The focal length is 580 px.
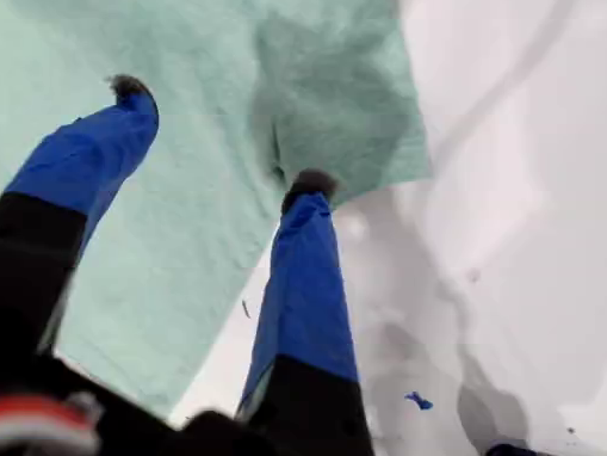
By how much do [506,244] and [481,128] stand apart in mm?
56

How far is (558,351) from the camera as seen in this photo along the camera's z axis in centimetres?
28.4

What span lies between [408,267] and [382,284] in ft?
0.057

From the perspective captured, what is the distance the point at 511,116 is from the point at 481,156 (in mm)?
22

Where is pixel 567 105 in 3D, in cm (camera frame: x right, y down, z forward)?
(11.0, -5.1, 25.1)

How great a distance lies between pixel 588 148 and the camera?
25.5 cm

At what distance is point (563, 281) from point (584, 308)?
0.64 inches

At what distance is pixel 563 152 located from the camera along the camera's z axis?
0.258m

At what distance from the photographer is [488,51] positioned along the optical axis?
24.7 cm

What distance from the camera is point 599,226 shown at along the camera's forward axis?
0.263m

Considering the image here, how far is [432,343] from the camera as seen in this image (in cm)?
30.4

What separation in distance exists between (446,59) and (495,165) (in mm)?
53

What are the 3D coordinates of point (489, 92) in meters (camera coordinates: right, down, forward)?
(0.079, -0.058, 0.253)

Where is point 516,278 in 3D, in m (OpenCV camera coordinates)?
(0.100, 0.024, 0.279)

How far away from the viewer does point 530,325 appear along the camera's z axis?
28.4cm

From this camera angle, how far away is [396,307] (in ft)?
1.003

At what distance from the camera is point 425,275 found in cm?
29.4

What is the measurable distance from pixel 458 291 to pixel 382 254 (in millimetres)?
41
